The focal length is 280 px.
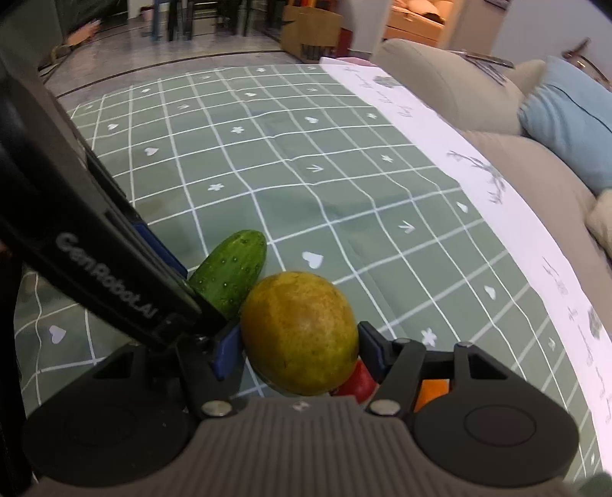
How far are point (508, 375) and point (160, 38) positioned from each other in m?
3.10

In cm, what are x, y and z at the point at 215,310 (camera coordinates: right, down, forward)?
(-3.9, 2.4, 12.5)

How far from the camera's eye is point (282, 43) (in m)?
1.58

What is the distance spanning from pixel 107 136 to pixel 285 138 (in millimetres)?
226

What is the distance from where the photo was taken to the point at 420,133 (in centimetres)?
37.3

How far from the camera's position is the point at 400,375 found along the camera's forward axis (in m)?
0.07

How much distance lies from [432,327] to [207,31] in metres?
3.08

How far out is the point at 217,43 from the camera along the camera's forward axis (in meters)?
1.73

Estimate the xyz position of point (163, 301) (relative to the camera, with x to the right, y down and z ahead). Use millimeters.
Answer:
(-36, 12, 69)

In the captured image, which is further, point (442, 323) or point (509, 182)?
point (509, 182)

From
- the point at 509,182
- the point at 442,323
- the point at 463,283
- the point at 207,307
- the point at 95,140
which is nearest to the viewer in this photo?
the point at 207,307

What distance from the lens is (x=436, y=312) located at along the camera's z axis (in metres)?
0.21

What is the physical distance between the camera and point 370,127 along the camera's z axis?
351 millimetres

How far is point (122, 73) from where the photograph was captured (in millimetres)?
1323

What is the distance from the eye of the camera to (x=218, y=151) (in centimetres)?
27.1

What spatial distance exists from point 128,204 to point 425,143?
0.38 metres

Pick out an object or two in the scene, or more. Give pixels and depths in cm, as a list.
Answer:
- cucumber (231, 275): 16.3 cm
- red fruit (358, 382): 14.8 cm
- round yellow-green fruit (300, 333): 10.9 cm

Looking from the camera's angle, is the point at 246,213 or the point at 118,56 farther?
the point at 118,56
